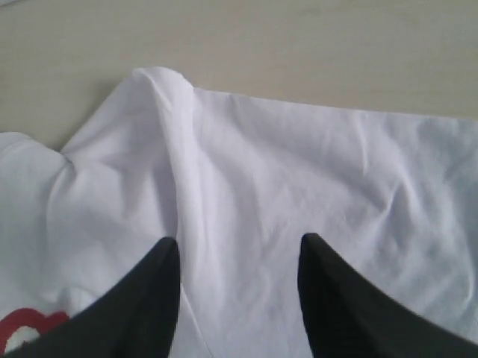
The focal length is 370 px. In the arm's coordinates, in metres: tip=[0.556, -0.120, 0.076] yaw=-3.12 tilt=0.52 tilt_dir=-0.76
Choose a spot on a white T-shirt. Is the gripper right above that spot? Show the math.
White T-shirt: pixel (231, 174)
Where the gripper would land: (291, 223)
Offset right in the image ≈ -0.035 m
Offset up in the image ≈ 0.026 m
Image right, in the arm's axes = (cos(yaw), sin(yaw)) = (cos(-3.12), sin(-3.12)) = (-1.000, -0.022)
Image up, in the arm's axes = (-sin(yaw), cos(yaw)) = (0.022, -1.000)
Move = offset right × image right + offset up × image up = -0.035 × (-1.000, -0.022) + 0.026 × (0.022, -1.000) = (0.036, -0.025) m
New position = tip + move = (0.556, -0.120) + (0.036, -0.025) = (0.592, -0.145) m
Distance to move = √(0.036² + (-0.025)²) = 0.044 m
Lined up (within 0.02 m)? 0.044 ≥ 0.02, so no
